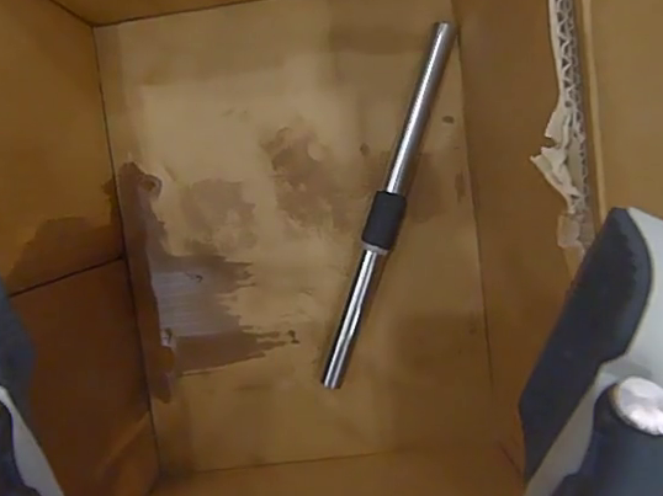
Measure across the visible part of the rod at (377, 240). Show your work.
Physical size ~ 22.6 cm
Edges: (330, 388), (447, 22)
Size in pixels = sqrt((447 - 330)**2 + (388 - 22)**2) = 384 px
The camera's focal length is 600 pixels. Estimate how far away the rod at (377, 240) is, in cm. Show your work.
Depth = focal length * physical size / size in pixels = 600 * 22.6 / 384 = 35.3 cm
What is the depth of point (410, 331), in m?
0.366
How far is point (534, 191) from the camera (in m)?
0.260
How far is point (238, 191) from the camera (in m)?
0.365
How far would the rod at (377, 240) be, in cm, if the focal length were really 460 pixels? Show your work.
Depth = focal length * physical size / size in pixels = 460 * 22.6 / 384 = 27.1 cm
